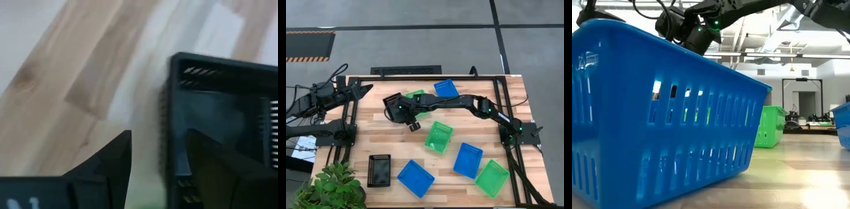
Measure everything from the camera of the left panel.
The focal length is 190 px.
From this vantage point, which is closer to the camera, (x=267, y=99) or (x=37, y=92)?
(x=37, y=92)

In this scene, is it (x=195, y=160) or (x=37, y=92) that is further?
(x=37, y=92)

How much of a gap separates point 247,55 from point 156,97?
0.129 m

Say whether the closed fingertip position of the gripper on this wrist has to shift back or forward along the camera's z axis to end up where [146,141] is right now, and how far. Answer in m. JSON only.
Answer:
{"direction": "forward", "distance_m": 0.068}

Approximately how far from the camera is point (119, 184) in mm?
69

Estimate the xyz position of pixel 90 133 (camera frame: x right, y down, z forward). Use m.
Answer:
(-0.042, 0.025, 0.164)

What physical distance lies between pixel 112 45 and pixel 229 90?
127 millimetres

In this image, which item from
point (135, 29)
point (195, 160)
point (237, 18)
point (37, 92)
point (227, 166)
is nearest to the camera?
point (227, 166)

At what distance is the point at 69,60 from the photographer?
0.166 m

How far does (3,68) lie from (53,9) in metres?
0.067

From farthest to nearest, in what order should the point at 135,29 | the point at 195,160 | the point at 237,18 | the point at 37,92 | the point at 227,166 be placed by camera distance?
1. the point at 237,18
2. the point at 135,29
3. the point at 37,92
4. the point at 195,160
5. the point at 227,166

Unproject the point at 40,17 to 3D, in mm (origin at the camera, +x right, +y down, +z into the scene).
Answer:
(-86, -76, 163)

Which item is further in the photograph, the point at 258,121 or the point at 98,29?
the point at 258,121

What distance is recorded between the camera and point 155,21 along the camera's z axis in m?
0.192

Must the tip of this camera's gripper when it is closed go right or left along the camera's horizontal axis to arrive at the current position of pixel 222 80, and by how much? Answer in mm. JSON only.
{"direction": "right", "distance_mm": 65}

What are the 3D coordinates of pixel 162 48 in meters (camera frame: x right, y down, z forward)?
(0.024, -0.056, 0.191)

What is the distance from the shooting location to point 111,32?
0.178m

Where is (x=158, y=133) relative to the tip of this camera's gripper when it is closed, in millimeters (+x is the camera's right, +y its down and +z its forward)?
(8, 9, 72)

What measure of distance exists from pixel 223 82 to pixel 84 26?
139 mm

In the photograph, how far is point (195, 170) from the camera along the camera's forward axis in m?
0.087

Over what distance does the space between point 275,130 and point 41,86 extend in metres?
0.241

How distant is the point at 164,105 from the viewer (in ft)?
0.608

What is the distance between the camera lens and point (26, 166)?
5.87 inches

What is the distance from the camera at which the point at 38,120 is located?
0.507ft

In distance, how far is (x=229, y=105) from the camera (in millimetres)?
203

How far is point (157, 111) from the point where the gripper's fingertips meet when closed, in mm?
75

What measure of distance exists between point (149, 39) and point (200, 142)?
13.3 cm
